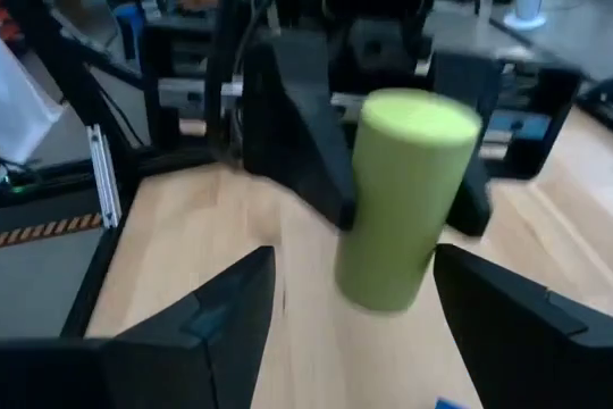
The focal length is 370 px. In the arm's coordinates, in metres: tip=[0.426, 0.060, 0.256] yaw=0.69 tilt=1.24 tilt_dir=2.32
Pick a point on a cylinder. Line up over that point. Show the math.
Cylinder: pixel (401, 199)
Where the gripper would land: (350, 264)
Offset right in the picture ≈ 0.015 m
Offset up in the picture ≈ 0.001 m
Picture right, in the arm's axes = (cos(yaw), sin(yaw)) = (cos(0.69), sin(0.69)) = (0.771, 0.637)
Picture up, in the arm's axes = (-sin(yaw), cos(yaw)) = (-0.637, 0.771)
Move = offset right * picture right + offset up * picture up = 0.015 * (0.771, 0.637) + 0.001 * (-0.637, 0.771) = (0.011, 0.010) m
New position = tip + move = (0.426, 0.060) + (0.011, 0.010) = (0.437, 0.070) m
Length of the move = sqrt(0.011^2 + 0.010^2) = 0.015 m
Lined up to begin with (within 0.02 m)? 0.015 < 0.02, so yes
